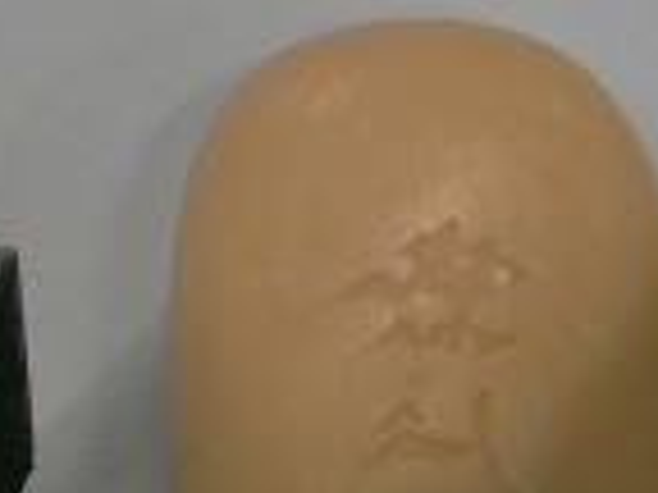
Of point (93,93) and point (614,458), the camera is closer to point (614,458).
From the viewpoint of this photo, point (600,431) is 9.6 cm away.
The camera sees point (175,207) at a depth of 13.1 cm.
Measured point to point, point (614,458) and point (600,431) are 0.3 cm apart.
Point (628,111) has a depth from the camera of 13.7 cm.
